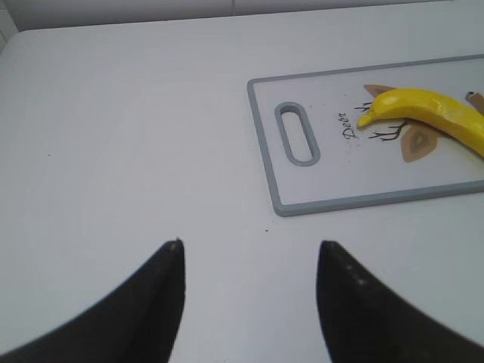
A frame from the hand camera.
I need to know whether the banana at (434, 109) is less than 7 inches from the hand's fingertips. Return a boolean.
false
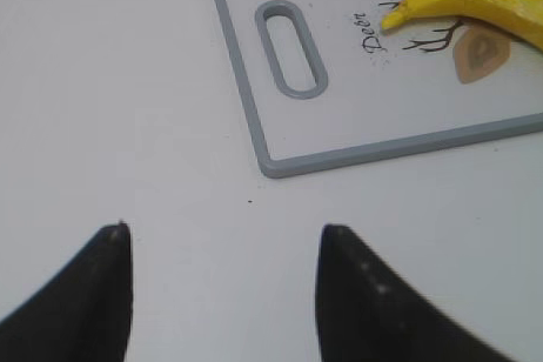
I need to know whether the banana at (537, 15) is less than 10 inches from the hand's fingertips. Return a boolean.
false
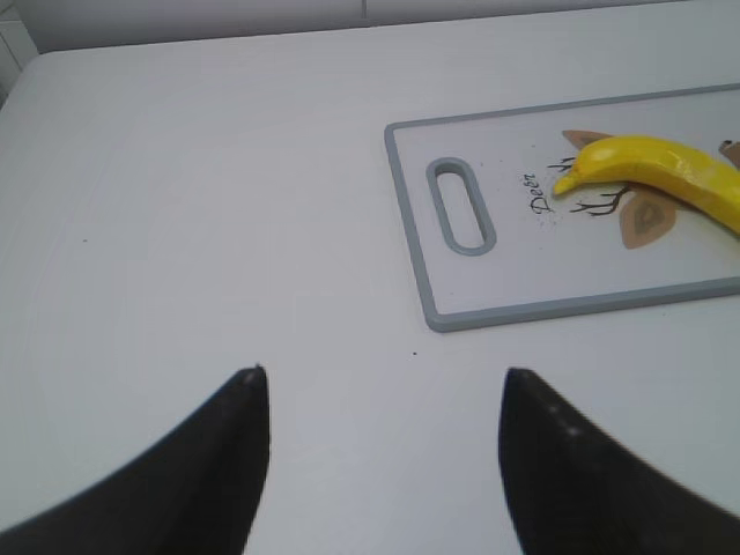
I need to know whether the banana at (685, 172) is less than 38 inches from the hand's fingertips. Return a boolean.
true
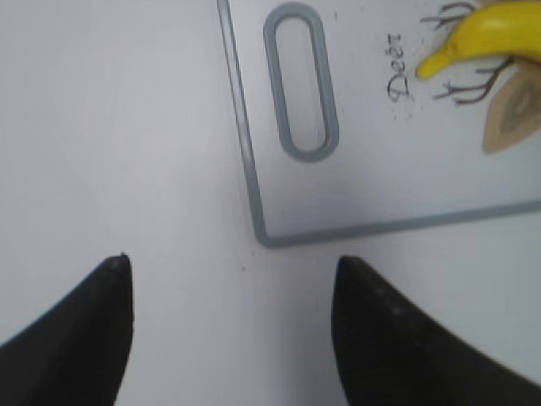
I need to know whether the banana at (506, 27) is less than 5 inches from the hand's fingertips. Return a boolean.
false
